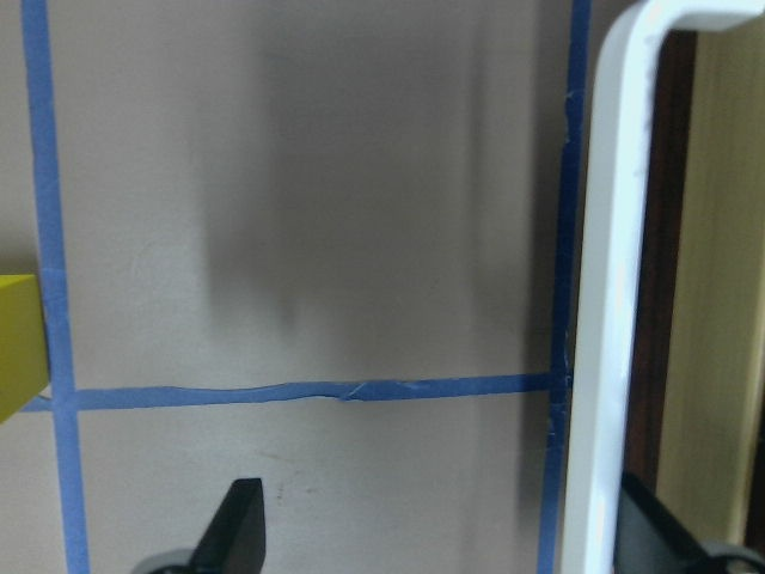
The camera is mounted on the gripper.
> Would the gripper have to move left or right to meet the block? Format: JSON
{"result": "left"}
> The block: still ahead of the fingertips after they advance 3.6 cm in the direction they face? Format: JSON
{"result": true}
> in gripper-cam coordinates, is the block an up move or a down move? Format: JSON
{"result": "up"}
